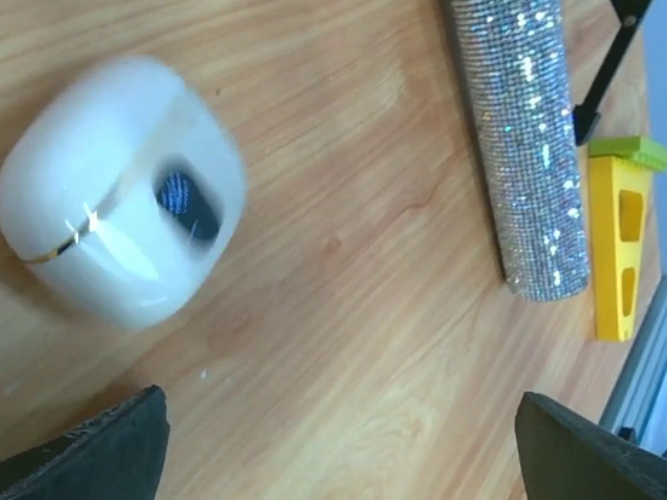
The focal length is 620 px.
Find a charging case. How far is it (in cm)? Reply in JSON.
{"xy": [120, 190], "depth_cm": 11.3}
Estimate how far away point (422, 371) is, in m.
0.25
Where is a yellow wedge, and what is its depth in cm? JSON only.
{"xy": [622, 242], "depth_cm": 41.4}
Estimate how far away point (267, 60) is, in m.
0.17
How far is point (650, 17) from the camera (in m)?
0.51
